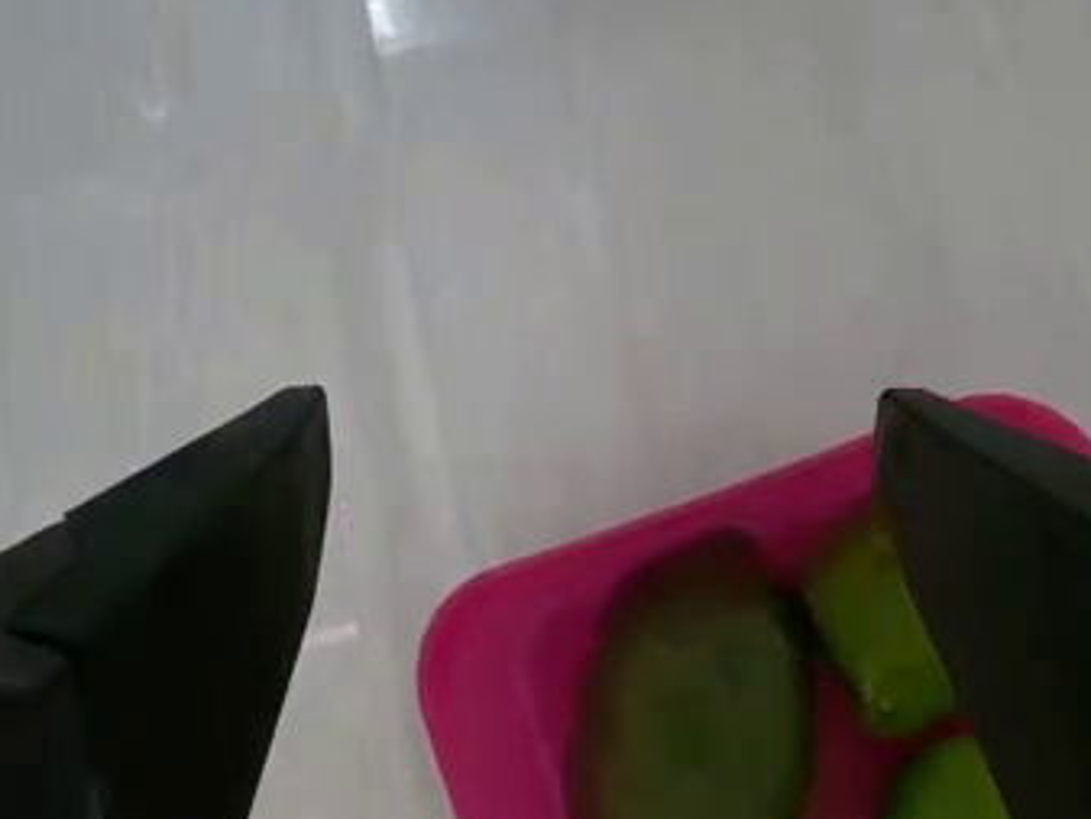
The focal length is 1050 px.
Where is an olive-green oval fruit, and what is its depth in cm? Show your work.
Pixel: (691, 733)
Edge pixels: (584, 686), (807, 686)
Apparent size = 807 - 584 = 223 px
Physical size ≈ 4.2 cm
Distance = focal length · physical size / apparent size = 1050 · 4.2 / 223 = 19.8 cm
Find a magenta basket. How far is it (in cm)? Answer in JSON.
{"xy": [513, 629], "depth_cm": 19.1}
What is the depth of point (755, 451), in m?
0.250
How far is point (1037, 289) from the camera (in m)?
0.252
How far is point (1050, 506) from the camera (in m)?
0.078
